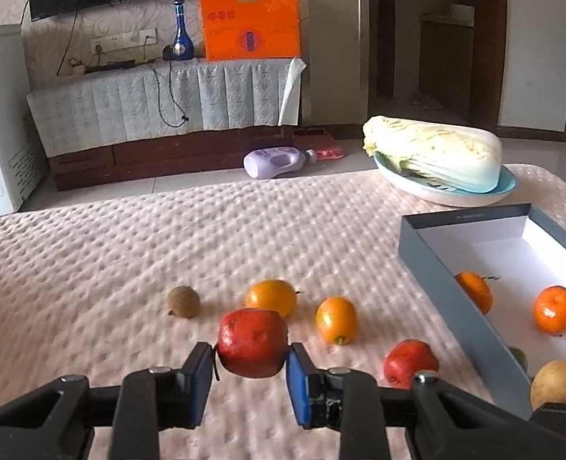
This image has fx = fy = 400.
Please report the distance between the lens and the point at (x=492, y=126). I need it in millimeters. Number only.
2444
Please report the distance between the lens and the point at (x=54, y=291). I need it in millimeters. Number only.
323
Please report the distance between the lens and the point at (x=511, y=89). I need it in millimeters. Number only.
2307
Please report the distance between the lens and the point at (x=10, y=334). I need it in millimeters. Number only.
268
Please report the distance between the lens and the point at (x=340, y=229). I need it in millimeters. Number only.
418
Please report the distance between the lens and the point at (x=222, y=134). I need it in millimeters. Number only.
1711
